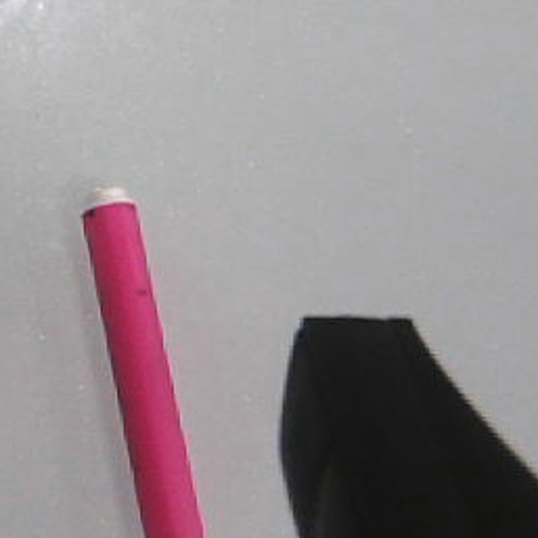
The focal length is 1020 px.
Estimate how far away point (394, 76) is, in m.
0.313
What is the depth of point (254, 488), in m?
0.280
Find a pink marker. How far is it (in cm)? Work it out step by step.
Position in the image: (164, 486)
Opposite edges: (128, 449), (184, 437)
Apparent span = sqrt((184 - 128)^2 + (449 - 437)^2) = 57 px
True span: about 1.5 cm
Depth = focal length * true span / apparent span = 1020 * 1.5 / 57 = 26.8 cm
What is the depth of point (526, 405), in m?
0.287
